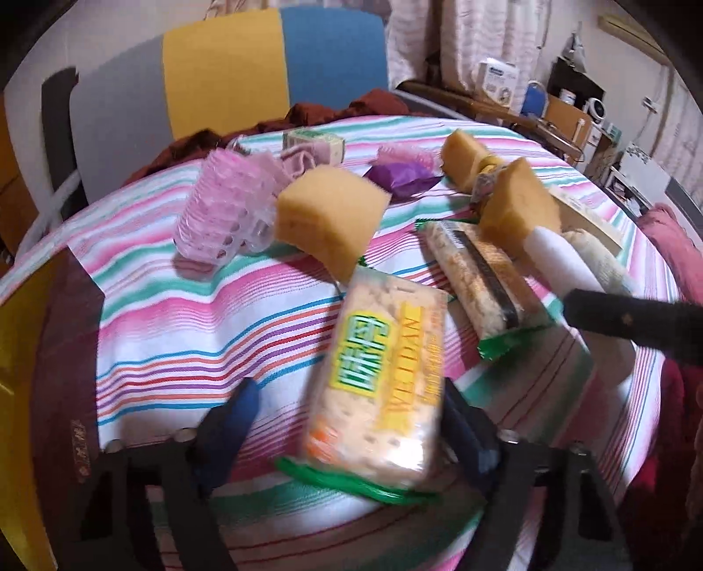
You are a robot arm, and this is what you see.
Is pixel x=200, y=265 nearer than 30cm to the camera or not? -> Yes.
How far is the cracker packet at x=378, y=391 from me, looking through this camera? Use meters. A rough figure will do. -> 0.09m.
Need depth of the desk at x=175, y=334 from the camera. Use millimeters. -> 132mm.
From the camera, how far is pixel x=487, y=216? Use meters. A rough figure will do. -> 0.16m.
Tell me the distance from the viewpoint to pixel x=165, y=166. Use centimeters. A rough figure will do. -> 41cm.
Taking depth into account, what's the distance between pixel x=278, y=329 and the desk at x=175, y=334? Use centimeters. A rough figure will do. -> 6cm.
